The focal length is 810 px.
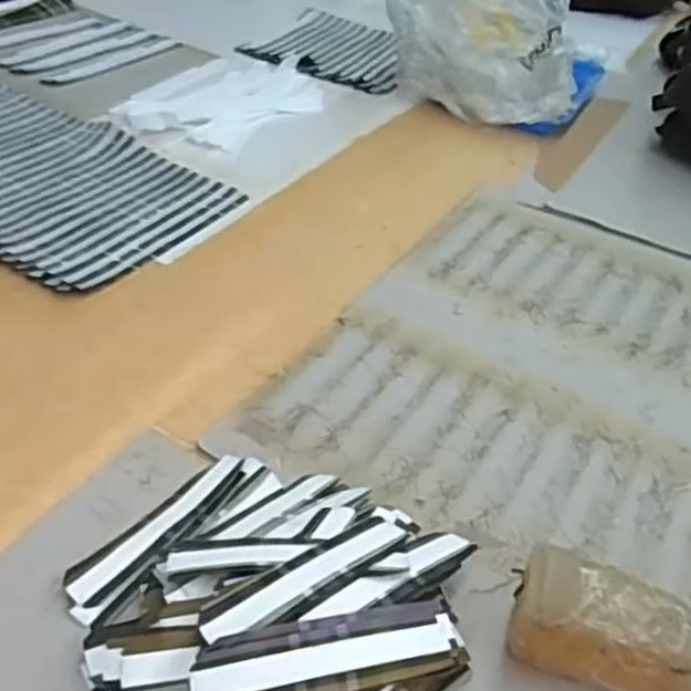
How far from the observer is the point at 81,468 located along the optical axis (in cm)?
57.4

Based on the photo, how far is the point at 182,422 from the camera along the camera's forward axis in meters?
0.62

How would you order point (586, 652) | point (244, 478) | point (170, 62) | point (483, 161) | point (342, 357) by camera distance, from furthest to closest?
point (170, 62) → point (483, 161) → point (342, 357) → point (244, 478) → point (586, 652)

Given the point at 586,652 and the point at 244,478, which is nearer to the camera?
the point at 586,652

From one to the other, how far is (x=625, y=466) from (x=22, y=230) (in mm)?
582

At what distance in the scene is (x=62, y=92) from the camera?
1.02 metres

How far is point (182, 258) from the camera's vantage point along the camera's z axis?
2.569ft

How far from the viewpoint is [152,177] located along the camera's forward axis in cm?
89.6

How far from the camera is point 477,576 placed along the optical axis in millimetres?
532

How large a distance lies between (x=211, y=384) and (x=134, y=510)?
0.13 meters

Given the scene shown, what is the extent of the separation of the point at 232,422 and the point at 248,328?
11.7cm

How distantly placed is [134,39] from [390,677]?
1.03 metres

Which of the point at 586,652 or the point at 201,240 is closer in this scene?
the point at 586,652

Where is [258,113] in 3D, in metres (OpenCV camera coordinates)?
(-0.113, -0.300, 1.031)

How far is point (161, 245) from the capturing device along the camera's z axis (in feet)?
2.61

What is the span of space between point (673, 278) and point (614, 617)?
0.48 meters

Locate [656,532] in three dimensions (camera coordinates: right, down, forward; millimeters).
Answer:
(216, 129, 575)

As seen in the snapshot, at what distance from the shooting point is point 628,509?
590mm

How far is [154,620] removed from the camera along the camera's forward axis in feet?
1.48

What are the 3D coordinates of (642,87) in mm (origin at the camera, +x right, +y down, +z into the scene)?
(470, -408, 1265)

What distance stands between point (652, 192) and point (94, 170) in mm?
672

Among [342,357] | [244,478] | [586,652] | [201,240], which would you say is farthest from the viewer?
[201,240]

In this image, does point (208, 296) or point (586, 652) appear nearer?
point (586, 652)
